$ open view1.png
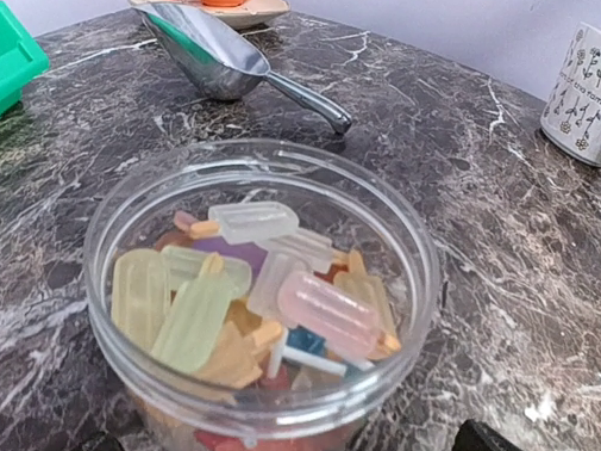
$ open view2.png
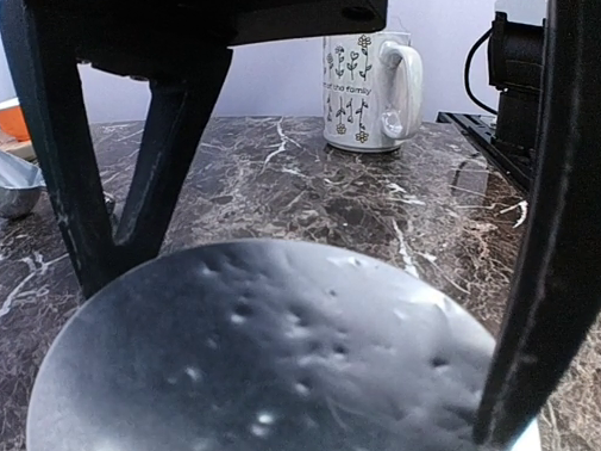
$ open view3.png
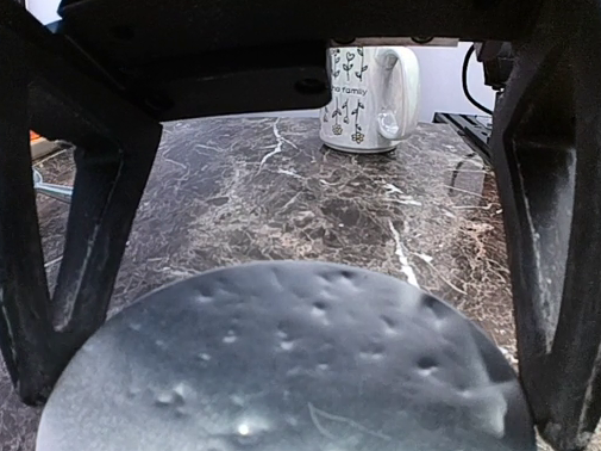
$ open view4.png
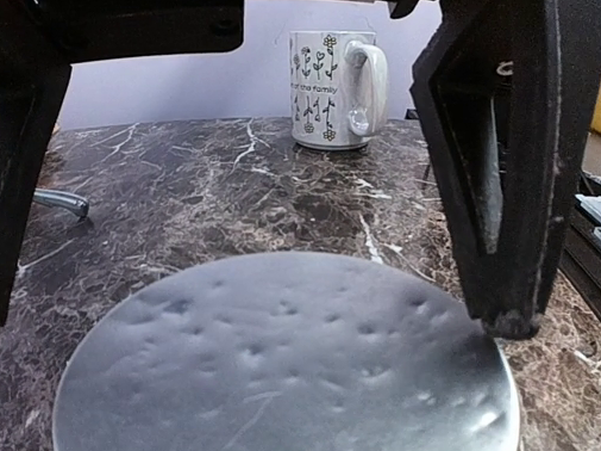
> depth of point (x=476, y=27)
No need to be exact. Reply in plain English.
The range from the camera to point (x=476, y=27) is 72 mm.
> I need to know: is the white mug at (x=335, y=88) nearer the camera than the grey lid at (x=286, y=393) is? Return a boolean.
false
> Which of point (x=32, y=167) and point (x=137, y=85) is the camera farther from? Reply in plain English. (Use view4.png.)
From the camera's viewpoint, the farther of point (x=32, y=167) and point (x=137, y=85) is point (x=137, y=85).
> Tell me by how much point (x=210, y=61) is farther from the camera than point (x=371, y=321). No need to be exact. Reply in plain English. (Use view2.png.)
Along the optical axis, point (x=210, y=61) is offset behind point (x=371, y=321) by 36 mm.
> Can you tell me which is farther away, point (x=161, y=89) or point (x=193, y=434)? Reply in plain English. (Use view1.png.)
Of point (x=161, y=89) and point (x=193, y=434), the one farther from the camera is point (x=161, y=89).
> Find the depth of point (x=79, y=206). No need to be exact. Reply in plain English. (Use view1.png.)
Seen from the camera, point (x=79, y=206) lies at a depth of 177 mm.
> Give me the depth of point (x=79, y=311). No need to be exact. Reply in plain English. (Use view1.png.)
Measured from the camera, point (x=79, y=311) is 136 mm away.
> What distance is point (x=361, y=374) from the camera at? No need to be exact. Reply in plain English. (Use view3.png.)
Point (x=361, y=374) has a depth from the camera of 65 mm.
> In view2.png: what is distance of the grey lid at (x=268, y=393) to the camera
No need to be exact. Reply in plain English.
Relative to the camera, the grey lid at (x=268, y=393) sits at a depth of 58 mm.
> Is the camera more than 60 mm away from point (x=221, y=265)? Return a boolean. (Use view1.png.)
true
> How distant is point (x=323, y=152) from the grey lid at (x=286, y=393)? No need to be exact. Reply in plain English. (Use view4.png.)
The 3D distance between the grey lid at (x=286, y=393) and point (x=323, y=152) comes to 360 mm.
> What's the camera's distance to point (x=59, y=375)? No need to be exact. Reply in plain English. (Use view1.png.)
From where the picture was taken, point (x=59, y=375) is about 115 mm away.
